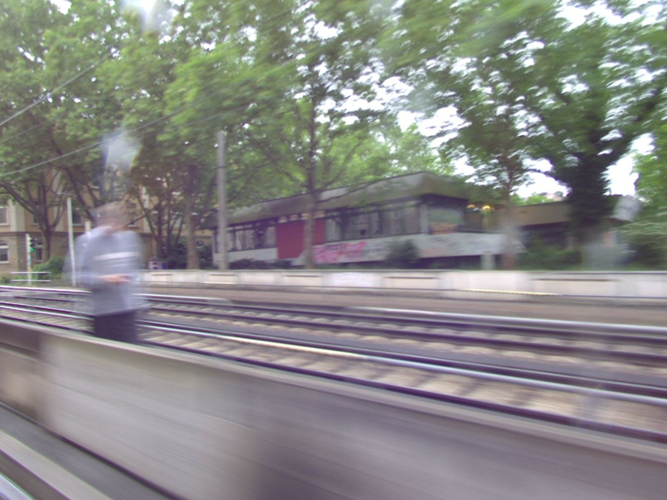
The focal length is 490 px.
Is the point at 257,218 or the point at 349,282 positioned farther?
the point at 257,218

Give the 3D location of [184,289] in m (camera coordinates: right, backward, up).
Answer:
(-1.86, -5.95, -0.48)

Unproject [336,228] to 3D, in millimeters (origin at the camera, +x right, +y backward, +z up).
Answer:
(165, -34036, 1429)

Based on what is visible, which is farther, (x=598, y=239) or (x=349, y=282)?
(x=598, y=239)

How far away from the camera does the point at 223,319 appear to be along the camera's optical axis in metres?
11.7

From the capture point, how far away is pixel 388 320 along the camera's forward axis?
1107cm

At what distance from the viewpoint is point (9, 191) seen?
38.6 meters

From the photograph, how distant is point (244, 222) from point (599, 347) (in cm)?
3182

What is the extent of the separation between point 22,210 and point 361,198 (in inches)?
1480

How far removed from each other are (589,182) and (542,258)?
4545 mm

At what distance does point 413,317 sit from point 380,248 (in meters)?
18.1

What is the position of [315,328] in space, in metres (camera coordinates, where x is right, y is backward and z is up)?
(-0.39, -10.17, -1.61)

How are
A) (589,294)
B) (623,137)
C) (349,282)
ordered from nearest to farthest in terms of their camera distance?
(589,294), (349,282), (623,137)

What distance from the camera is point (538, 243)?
27.1 meters

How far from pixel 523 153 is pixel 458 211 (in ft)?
45.0

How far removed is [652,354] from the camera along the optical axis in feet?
22.4

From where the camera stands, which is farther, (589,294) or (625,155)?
(625,155)

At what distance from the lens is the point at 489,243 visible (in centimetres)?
2837

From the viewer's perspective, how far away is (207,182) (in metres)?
36.3

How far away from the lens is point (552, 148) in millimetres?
23395

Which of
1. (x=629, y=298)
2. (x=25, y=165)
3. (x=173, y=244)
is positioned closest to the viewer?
(x=629, y=298)

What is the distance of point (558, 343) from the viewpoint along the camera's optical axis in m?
7.49

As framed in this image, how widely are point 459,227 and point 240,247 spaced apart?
1949cm
